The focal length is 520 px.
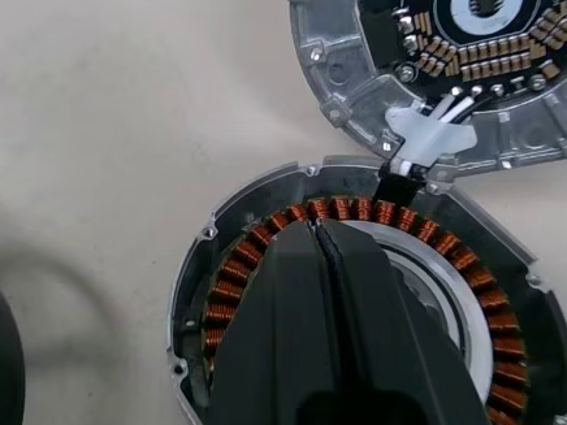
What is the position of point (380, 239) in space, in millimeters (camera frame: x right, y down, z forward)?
(25, 7, 137)

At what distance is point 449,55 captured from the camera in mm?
128

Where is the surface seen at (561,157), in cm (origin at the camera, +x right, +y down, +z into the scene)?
(7.2, -1.4, 13.6)

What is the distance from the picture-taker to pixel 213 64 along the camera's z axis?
197 millimetres

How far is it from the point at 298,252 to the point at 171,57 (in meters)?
0.142

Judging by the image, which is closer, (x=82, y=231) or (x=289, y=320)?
(x=289, y=320)

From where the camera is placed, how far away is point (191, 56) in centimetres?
19.8

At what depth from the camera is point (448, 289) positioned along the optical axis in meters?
0.132

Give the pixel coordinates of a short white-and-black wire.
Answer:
(399, 183)

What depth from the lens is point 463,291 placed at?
13.2 cm

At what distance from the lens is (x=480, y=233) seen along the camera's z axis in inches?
5.51

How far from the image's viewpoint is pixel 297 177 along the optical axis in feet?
0.466

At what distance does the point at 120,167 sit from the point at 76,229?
0.026 meters

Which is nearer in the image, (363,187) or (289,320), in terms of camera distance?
(289,320)

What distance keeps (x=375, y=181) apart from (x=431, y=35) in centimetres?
4.2

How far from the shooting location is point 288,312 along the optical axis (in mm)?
69

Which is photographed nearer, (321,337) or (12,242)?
(321,337)

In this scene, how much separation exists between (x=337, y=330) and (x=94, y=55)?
16.8cm

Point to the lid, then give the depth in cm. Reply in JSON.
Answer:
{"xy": [488, 12], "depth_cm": 12.2}
